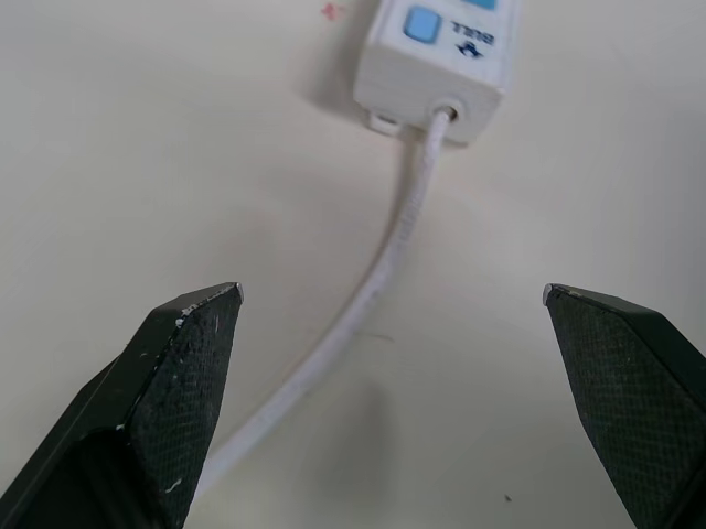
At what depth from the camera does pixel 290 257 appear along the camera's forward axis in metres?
0.15

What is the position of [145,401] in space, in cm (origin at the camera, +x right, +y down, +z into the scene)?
(-2.9, 1.9, 6.0)

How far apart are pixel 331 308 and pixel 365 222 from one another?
0.04 meters

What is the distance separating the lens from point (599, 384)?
0.08 metres

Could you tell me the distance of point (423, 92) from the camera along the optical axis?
0.17 metres

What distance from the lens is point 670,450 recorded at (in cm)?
6.3

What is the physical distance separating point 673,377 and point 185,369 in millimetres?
74

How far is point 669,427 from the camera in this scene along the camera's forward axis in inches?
2.47

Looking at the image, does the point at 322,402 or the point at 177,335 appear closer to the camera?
the point at 177,335

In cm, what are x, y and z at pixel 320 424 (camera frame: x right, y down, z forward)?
(-0.9, 4.5, 12.3)

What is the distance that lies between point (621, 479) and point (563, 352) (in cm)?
3.0

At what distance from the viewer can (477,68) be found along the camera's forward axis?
0.516 feet

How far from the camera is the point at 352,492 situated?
12.1 centimetres

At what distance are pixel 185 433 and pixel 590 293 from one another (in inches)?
3.27

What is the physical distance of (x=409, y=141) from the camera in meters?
0.18

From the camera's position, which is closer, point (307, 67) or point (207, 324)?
point (207, 324)

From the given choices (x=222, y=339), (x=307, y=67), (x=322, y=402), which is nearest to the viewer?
(x=222, y=339)

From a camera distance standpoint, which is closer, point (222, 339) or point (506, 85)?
point (222, 339)

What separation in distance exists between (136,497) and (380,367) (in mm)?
83

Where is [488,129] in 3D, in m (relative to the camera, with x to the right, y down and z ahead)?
(0.057, -0.058, 0.183)

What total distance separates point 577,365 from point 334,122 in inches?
5.02

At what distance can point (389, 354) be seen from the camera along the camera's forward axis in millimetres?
135

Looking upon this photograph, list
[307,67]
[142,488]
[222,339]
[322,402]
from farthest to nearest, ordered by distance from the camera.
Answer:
[307,67] → [322,402] → [222,339] → [142,488]
